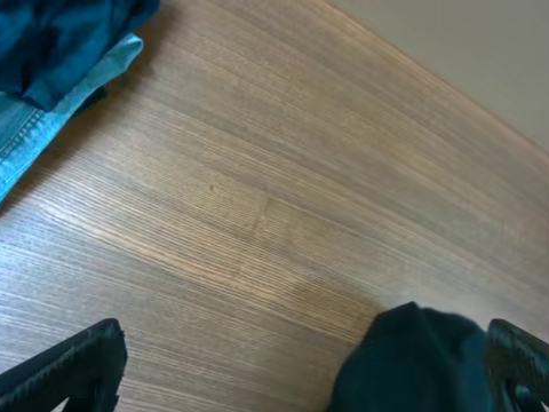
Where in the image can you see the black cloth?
(410, 361)

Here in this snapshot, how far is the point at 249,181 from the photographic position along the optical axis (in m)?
0.367

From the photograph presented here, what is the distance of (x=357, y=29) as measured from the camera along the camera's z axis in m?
0.476

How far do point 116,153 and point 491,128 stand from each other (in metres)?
0.496

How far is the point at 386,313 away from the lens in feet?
1.231

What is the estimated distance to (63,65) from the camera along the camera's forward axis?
27.7 cm

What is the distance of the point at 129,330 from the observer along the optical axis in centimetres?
29.8

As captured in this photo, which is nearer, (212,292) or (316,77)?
(212,292)

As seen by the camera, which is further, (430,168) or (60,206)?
(430,168)

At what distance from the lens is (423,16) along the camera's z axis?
0.442m

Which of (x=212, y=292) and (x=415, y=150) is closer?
(x=212, y=292)

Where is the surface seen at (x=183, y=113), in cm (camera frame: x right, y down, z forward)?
(-8.6, -8.8, 36.3)

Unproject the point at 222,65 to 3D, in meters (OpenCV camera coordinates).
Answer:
(-0.053, -0.146, 0.392)

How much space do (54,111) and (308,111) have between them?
23.9 cm

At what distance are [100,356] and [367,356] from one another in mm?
301

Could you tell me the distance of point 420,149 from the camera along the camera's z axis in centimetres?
45.7

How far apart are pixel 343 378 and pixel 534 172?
0.435m

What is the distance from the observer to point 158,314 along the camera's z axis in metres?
0.308
